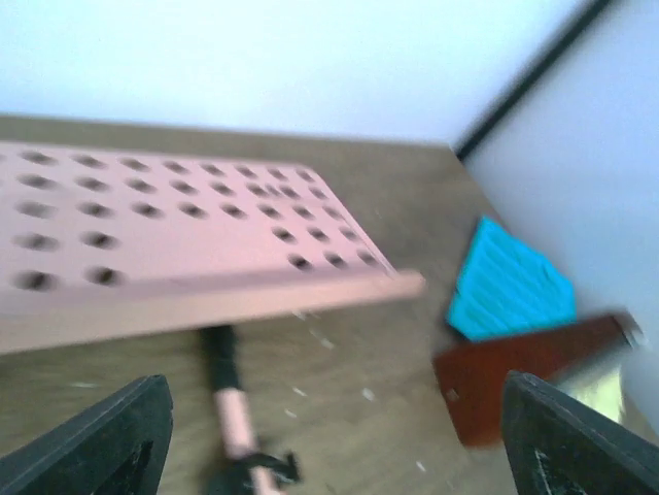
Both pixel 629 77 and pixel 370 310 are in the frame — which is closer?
pixel 370 310

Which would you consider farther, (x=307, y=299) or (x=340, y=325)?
(x=340, y=325)

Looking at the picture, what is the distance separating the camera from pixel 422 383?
0.462m

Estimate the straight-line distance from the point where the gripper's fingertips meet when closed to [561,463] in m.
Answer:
0.047

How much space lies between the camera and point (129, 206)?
1.258ft

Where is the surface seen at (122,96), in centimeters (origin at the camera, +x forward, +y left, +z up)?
(45.8, 24.3, 17.7)

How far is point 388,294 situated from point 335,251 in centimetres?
7.9

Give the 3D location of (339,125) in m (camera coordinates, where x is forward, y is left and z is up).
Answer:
(0.654, -0.009, 0.204)

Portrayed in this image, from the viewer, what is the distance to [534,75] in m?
0.735

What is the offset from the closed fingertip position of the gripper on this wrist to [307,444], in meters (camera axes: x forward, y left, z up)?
(0.268, 0.024, -0.141)

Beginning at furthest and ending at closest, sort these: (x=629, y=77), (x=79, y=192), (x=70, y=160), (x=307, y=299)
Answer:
(x=629, y=77) → (x=70, y=160) → (x=79, y=192) → (x=307, y=299)

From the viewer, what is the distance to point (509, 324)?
1.929 ft

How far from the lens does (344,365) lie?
42.8 cm

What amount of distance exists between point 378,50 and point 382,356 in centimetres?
41.2

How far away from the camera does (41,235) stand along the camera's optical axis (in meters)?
0.321

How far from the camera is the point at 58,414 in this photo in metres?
0.294

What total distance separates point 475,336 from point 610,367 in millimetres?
178

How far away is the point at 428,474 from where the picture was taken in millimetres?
399

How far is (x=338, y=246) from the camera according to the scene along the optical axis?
0.450 meters

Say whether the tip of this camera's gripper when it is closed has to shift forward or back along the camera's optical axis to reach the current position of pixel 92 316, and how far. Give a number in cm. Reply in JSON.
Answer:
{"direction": "forward", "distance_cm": 16.7}

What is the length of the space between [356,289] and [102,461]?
313mm

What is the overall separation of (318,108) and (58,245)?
406 millimetres

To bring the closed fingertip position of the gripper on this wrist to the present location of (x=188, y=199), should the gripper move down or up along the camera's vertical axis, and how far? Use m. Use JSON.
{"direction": "up", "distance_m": 0.089}

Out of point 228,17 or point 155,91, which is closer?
point 228,17

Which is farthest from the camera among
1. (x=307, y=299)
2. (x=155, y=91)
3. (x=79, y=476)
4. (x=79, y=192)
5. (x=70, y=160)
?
(x=155, y=91)

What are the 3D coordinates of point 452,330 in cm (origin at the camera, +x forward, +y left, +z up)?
(53.3, -15.7, -10.5)

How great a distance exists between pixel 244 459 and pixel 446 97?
2.134 ft
